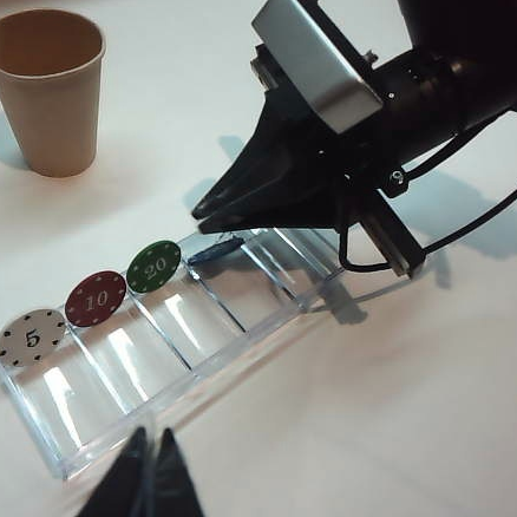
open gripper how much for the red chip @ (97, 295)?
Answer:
3.8 cm.
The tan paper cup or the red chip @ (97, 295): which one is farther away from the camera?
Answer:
The tan paper cup.
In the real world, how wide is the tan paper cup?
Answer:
6.6 cm.
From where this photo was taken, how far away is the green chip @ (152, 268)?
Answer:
31.8 cm.
